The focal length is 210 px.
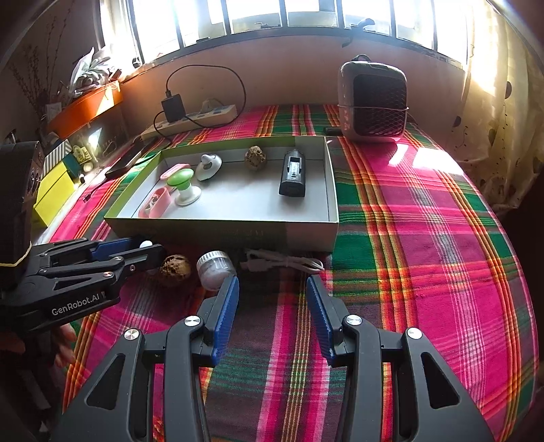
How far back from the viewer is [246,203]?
217 millimetres

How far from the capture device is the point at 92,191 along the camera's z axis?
301 mm

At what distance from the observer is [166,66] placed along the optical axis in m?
0.396

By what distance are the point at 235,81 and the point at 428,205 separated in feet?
1.673

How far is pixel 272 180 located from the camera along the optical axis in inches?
9.35

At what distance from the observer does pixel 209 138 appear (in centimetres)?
36.2

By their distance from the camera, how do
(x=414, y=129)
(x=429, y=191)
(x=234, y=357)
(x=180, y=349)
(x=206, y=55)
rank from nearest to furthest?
(x=180, y=349)
(x=234, y=357)
(x=429, y=191)
(x=414, y=129)
(x=206, y=55)

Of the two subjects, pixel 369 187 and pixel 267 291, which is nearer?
pixel 267 291

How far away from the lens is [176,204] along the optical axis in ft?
0.758

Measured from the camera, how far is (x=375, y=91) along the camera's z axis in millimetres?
222

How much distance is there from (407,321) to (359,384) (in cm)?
10.3

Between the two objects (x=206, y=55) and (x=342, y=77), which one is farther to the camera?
(x=206, y=55)

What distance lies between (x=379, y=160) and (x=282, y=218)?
0.174 meters

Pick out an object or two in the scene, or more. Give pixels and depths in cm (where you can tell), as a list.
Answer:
- coiled white cable (286, 262)
- grey mesh-fronted heater (374, 102)
- cream power strip (196, 117): 41.6 cm

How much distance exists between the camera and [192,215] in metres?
0.215

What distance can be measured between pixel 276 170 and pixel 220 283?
6.32 inches

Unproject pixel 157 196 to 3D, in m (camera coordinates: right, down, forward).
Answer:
(-0.137, -0.038, 0.225)

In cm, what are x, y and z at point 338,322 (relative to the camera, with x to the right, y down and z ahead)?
(2.7, 3.8, 7.5)
